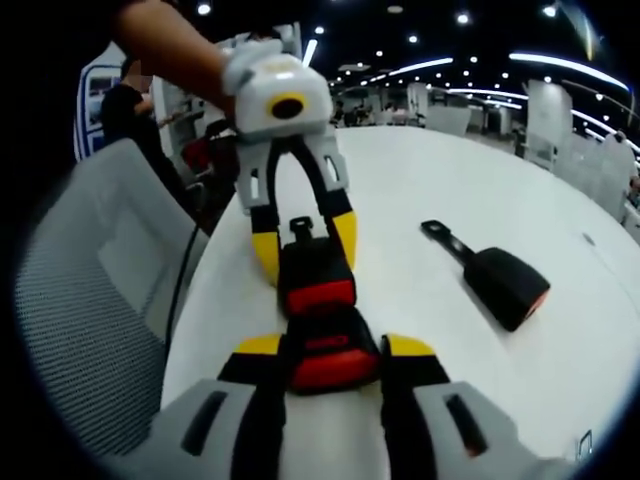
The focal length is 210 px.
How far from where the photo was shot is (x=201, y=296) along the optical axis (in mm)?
171

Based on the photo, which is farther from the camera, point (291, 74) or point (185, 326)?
point (185, 326)

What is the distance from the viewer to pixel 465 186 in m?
0.33

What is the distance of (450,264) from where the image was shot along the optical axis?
172 millimetres

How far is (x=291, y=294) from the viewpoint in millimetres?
129

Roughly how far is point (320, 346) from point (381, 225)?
17.0 centimetres

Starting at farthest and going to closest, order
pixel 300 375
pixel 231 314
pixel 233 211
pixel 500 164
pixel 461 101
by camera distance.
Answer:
1. pixel 461 101
2. pixel 500 164
3. pixel 233 211
4. pixel 231 314
5. pixel 300 375

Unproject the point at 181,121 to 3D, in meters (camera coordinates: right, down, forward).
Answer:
(-1.587, -1.338, 1.585)

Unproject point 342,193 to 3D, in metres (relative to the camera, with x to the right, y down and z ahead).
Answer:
(0.013, -0.044, 0.176)

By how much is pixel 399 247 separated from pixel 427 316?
0.08 metres

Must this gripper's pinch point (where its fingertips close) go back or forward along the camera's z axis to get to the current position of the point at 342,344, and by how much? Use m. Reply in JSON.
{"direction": "back", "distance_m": 0.025}

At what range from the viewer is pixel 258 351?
0.275ft

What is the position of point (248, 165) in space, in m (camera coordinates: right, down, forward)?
(-0.067, -0.067, 0.161)

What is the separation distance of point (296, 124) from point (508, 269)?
19.8 cm

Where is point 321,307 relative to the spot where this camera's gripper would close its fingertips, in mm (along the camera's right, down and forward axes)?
(-8, -23, 2)

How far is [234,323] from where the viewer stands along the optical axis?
14.5cm

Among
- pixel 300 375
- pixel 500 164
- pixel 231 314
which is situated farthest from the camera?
pixel 500 164

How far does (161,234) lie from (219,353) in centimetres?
15.9

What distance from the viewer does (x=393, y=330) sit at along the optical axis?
129 millimetres

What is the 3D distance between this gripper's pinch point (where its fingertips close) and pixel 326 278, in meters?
0.04

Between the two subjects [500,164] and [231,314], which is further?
[500,164]

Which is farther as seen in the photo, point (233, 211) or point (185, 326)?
point (233, 211)

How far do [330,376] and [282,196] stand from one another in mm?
302

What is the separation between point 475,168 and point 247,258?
1.853 feet

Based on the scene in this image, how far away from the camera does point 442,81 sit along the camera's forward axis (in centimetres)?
375.7

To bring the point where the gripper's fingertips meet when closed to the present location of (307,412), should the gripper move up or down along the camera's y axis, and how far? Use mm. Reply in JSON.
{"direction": "down", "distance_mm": 32}

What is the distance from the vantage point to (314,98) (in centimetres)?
11.9
